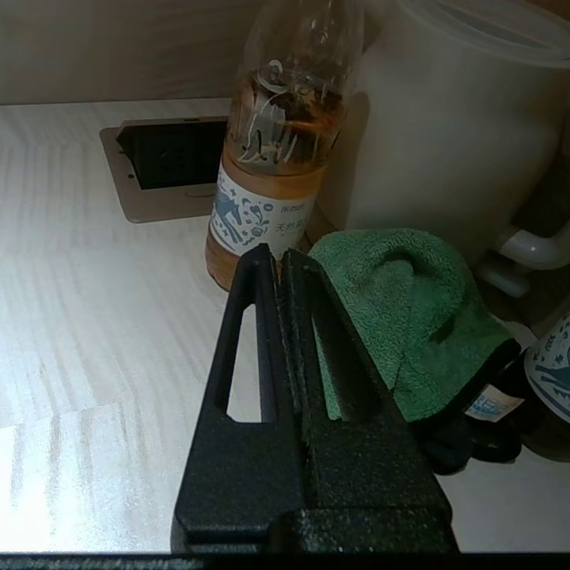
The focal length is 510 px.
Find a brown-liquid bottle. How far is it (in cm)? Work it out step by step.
Pixel: (279, 159)
Edges: (227, 129), (330, 154)
Apparent size = √((330 - 227)² + (154 - 129)²) = 106 px
Actual size ≈ 6.2 cm
Depth = focal length × actual size / apparent size = 510 × 6.2 / 106 = 29.8 cm
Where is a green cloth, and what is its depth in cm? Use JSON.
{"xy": [415, 316], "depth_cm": 29.6}
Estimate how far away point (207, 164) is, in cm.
44.6
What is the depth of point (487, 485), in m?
0.297
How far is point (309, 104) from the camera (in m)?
0.273
